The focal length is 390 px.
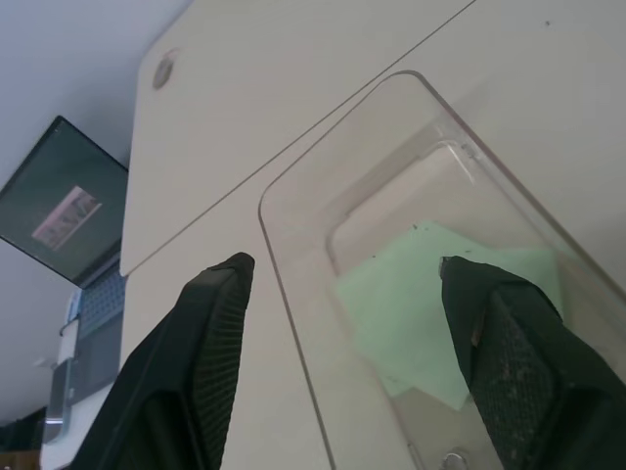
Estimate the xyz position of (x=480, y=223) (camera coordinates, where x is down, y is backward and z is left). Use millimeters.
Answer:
(-7, -173, -76)

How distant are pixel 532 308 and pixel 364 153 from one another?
0.606ft

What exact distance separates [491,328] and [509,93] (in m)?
0.16

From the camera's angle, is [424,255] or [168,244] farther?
[168,244]

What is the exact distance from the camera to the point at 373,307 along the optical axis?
0.19 m

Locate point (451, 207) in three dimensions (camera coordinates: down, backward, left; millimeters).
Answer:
(-15, -186, -67)

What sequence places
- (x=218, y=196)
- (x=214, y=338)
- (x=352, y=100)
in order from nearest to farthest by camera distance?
(x=214, y=338)
(x=352, y=100)
(x=218, y=196)

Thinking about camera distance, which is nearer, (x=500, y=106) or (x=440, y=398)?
(x=440, y=398)

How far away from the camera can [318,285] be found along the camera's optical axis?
0.23m

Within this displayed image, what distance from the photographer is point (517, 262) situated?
0.15 meters

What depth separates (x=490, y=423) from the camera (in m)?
0.08

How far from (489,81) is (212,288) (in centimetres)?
18.9

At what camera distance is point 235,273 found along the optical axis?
8.5 cm

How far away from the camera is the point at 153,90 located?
565 mm

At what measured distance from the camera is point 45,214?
2.515 ft

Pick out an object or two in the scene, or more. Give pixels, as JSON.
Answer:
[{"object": "clear box", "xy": [293, 294]}, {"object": "green note", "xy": [435, 294]}]

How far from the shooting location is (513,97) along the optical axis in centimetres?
18.6

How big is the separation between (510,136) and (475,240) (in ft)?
0.18
